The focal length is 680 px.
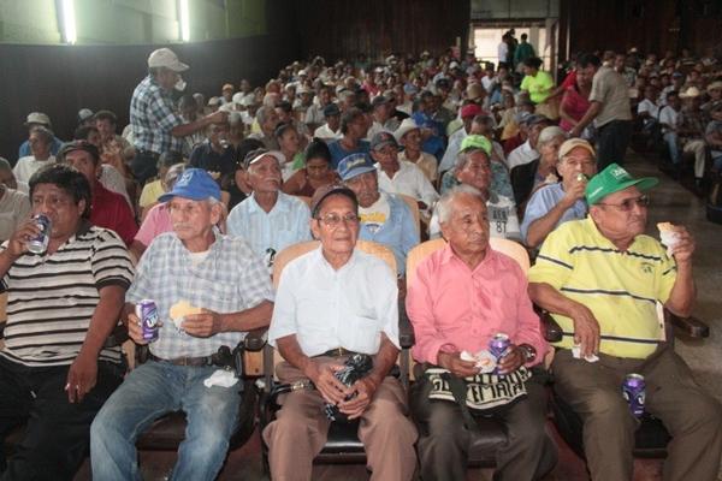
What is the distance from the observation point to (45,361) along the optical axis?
2549 mm

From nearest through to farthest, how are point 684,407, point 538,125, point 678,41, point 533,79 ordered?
1. point 684,407
2. point 538,125
3. point 533,79
4. point 678,41

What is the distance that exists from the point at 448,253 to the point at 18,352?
5.46 feet

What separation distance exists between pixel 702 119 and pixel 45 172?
8.44 m

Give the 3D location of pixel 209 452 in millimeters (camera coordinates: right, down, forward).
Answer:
(-497, 699, 2234)

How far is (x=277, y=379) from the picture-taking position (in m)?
2.67

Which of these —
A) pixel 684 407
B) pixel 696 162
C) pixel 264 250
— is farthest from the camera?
pixel 696 162

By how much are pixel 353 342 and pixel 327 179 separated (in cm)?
216

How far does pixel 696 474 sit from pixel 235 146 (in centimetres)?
489

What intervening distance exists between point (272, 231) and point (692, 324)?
2041 mm

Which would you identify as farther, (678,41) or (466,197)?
(678,41)

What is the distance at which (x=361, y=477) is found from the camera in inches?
111

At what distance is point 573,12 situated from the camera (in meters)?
18.8

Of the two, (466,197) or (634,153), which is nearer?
(466,197)

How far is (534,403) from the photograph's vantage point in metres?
2.34

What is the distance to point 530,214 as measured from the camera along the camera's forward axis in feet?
11.8

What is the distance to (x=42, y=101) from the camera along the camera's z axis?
6.55 meters

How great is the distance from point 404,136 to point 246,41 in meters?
10.3

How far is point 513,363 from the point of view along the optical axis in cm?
237

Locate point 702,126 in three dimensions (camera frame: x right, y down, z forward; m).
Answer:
(4.36, -1.45, 8.69)

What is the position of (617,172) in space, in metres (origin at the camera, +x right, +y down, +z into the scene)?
(0.98, -0.26, 2.60)

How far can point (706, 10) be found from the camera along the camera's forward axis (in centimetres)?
1734
